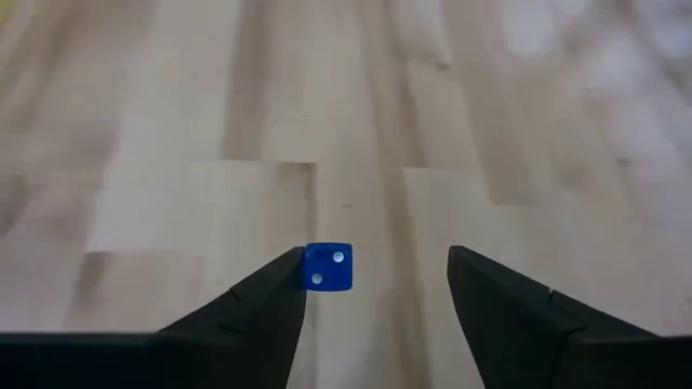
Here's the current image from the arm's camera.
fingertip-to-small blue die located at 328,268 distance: 2.0 cm
